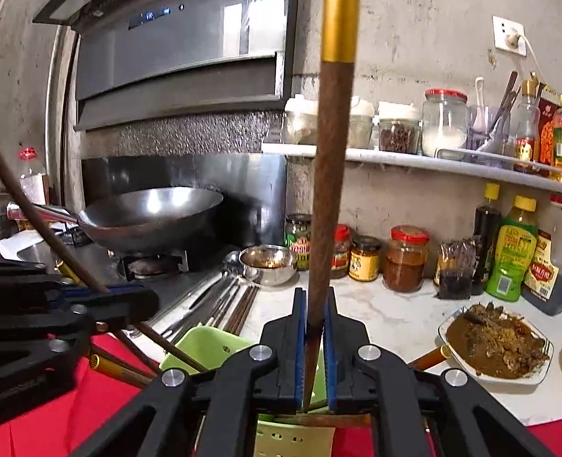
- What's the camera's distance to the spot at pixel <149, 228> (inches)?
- 18.5 inches
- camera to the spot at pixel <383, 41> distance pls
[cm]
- 49.5 centimeters
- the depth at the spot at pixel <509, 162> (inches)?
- 15.3 inches
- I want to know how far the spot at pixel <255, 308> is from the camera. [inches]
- 20.4 inches
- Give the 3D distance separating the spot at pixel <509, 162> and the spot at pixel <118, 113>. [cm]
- 108.3 centimeters
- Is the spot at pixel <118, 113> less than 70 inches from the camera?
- Yes
